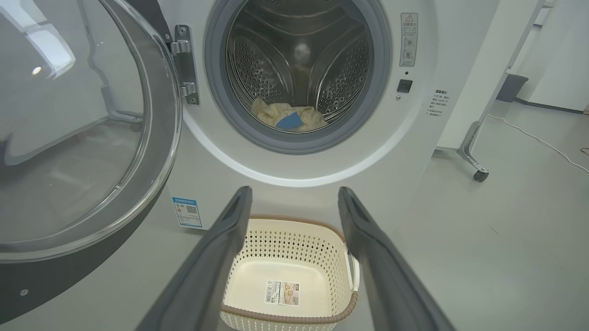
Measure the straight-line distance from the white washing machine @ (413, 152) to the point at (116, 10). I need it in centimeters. 50.8 cm
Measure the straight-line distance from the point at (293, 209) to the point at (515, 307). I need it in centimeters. 62.6 cm
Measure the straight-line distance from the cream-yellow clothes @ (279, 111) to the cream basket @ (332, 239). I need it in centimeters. 36.5 cm
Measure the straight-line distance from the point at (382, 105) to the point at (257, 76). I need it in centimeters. 39.3 cm
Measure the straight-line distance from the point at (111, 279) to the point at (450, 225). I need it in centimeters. 103.2 cm
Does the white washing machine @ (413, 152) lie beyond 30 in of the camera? Nope
